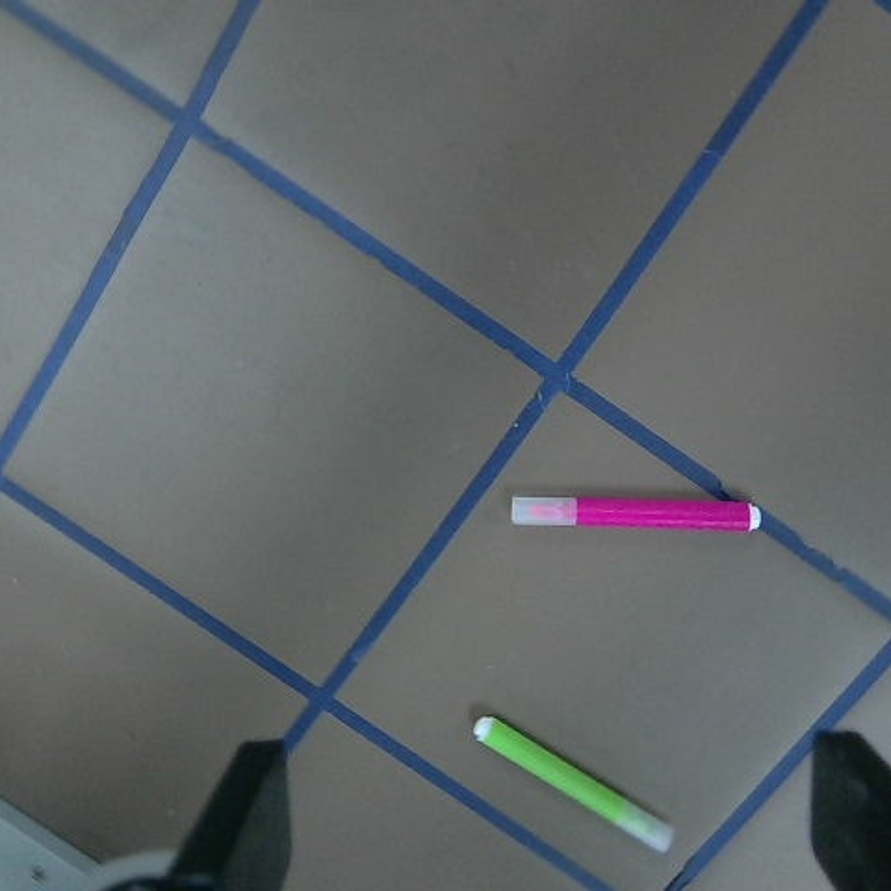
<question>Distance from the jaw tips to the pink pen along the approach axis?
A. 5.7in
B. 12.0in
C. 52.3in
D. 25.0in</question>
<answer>B. 12.0in</answer>
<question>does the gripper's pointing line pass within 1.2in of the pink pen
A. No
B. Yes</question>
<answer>A. No</answer>
